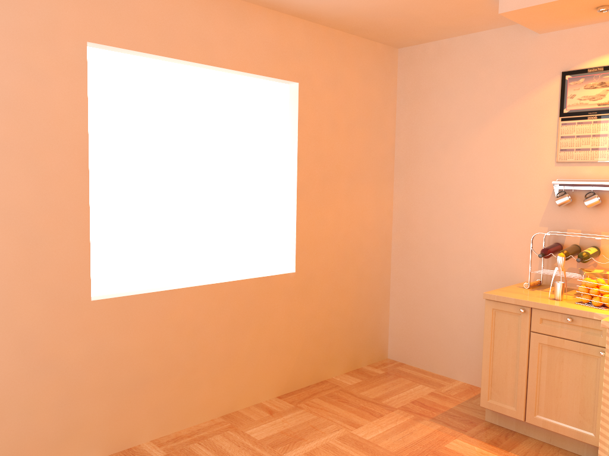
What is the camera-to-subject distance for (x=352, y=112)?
13.6ft

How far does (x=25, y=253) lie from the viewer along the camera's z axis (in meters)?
2.59

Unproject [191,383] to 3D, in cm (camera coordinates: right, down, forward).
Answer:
(-71, 98, 331)

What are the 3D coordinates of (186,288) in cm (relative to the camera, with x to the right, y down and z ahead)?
(-72, 37, 323)

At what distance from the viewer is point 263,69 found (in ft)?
11.5

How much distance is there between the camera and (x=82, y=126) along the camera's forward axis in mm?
2734

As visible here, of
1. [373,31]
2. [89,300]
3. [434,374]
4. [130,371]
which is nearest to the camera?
[89,300]

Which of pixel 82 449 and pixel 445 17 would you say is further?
pixel 445 17

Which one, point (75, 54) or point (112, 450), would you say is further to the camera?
point (112, 450)

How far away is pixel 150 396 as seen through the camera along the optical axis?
10.2 feet

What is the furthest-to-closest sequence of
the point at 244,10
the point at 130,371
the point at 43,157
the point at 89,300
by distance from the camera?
1. the point at 244,10
2. the point at 130,371
3. the point at 89,300
4. the point at 43,157

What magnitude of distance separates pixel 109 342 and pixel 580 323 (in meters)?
2.63

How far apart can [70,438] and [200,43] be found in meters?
2.35

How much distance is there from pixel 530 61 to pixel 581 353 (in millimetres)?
2001

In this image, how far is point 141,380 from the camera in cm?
307

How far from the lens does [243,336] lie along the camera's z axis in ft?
11.7

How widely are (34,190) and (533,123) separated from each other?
3.17 meters

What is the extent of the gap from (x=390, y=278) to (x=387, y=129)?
129 cm

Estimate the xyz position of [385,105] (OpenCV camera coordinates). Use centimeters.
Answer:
(67, -102, 441)

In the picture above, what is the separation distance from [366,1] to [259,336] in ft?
7.62

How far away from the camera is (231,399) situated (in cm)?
354

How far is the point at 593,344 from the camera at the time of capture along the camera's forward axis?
290 cm

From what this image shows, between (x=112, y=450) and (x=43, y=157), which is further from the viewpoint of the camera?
(x=112, y=450)
